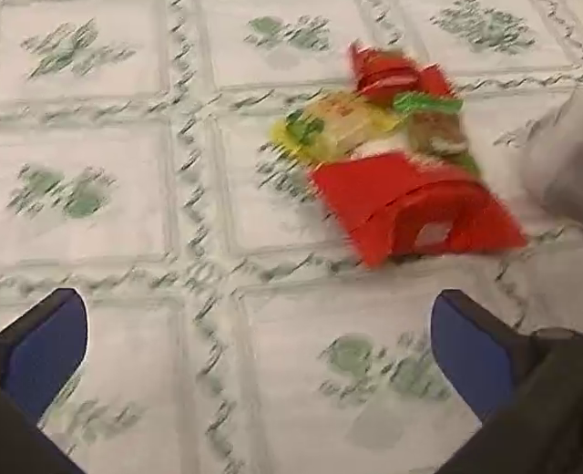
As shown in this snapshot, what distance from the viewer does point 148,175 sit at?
0.248 meters

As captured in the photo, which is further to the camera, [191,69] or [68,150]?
[191,69]

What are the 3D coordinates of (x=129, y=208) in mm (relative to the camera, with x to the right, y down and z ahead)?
(-57, -10, 238)

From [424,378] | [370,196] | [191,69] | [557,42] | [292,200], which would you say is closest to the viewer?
[424,378]

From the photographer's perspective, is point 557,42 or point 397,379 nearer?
point 397,379

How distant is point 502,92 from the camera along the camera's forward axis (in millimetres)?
290

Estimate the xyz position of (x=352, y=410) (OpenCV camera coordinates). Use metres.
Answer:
(0.018, 0.051, 0.194)

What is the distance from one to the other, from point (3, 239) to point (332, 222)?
0.116m

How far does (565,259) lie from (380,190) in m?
0.075

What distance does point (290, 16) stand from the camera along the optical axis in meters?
0.317

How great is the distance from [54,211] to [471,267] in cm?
14.8

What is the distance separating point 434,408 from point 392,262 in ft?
0.182

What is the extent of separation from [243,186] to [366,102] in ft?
0.200

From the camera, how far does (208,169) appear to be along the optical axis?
0.252 m

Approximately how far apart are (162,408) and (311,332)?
0.051 meters

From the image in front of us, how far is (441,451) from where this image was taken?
18.6 centimetres

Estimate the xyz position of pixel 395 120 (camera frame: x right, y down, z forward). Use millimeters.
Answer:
(41, -45, 260)

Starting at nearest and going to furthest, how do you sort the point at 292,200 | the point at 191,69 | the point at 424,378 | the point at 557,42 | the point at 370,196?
the point at 424,378
the point at 370,196
the point at 292,200
the point at 191,69
the point at 557,42

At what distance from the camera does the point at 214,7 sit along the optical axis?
319mm

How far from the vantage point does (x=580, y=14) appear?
338 mm

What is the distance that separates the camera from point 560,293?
0.223 metres

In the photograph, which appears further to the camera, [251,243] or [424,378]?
[251,243]

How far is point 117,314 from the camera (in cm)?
21.0
